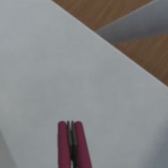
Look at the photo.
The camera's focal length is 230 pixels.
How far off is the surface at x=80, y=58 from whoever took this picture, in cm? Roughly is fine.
29 cm

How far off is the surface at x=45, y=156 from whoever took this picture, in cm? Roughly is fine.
30 cm

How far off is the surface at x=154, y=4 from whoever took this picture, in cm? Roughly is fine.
54 cm

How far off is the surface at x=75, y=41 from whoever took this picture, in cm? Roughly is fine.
29 cm

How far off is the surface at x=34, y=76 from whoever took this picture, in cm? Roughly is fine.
28 cm

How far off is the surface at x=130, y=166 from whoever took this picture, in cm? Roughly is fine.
32 cm

